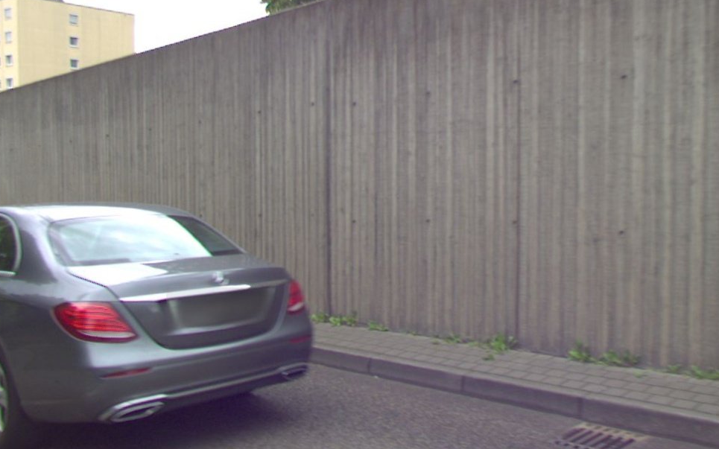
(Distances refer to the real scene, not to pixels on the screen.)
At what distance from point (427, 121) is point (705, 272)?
9.10ft

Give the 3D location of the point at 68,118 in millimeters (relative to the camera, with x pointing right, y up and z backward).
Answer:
(-4555, 1638, -12084)

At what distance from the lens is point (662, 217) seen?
17.1 ft

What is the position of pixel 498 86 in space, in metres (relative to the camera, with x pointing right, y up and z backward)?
(1.18, 1.13, -6.14)

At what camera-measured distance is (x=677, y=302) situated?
518 cm

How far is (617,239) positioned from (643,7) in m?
1.69

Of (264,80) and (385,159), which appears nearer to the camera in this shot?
(385,159)

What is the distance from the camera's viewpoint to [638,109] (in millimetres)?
5315

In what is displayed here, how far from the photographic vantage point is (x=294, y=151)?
8059mm

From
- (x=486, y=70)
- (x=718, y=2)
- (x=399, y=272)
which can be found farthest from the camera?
(x=399, y=272)

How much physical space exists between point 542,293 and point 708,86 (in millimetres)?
2007

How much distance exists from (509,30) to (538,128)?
2.73ft

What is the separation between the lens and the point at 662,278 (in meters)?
5.25

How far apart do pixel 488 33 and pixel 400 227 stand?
76.3 inches

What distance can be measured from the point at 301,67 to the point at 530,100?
287 centimetres

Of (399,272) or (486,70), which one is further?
(399,272)

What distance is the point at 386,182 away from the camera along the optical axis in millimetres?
7116

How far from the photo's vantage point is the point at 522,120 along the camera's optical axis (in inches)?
236

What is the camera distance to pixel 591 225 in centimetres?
560

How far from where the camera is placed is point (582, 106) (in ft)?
18.5

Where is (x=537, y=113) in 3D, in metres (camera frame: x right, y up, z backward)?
(1.45, 0.88, -5.89)

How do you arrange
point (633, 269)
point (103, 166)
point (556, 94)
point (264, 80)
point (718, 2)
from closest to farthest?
point (718, 2) < point (633, 269) < point (556, 94) < point (264, 80) < point (103, 166)

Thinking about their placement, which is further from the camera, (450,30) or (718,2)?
(450,30)
